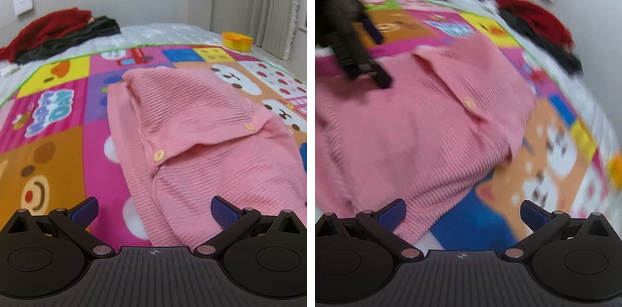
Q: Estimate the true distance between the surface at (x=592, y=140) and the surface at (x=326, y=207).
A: Around 0.566 m.
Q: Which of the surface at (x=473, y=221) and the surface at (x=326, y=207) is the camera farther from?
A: It would be the surface at (x=473, y=221).
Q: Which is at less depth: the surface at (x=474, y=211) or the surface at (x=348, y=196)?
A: The surface at (x=348, y=196) is the nearer one.
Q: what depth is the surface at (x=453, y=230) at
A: The camera is 0.172 m from the surface at (x=453, y=230).
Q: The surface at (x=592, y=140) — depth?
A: Somewhere near 0.405 m.
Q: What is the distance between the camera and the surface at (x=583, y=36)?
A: I'd say 0.811 m.
